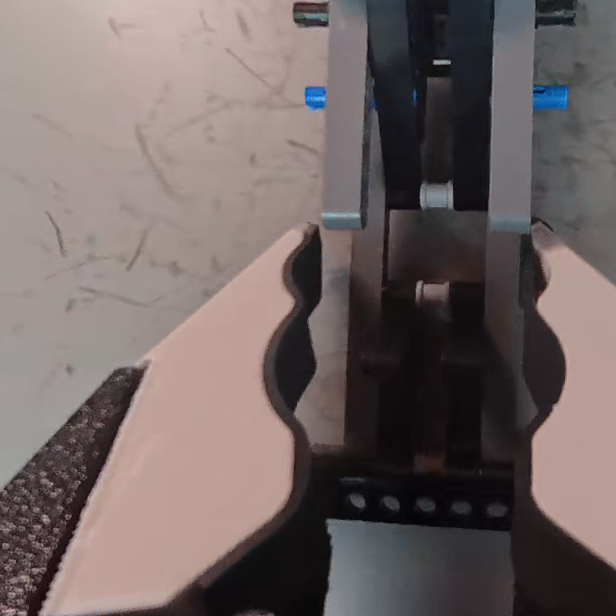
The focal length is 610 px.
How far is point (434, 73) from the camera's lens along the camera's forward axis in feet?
0.433

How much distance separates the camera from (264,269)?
0.390ft

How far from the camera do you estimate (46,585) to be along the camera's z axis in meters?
0.071

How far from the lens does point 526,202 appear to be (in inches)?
4.32

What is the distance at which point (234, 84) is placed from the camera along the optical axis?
0.177 m

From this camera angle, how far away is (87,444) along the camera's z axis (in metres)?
0.088
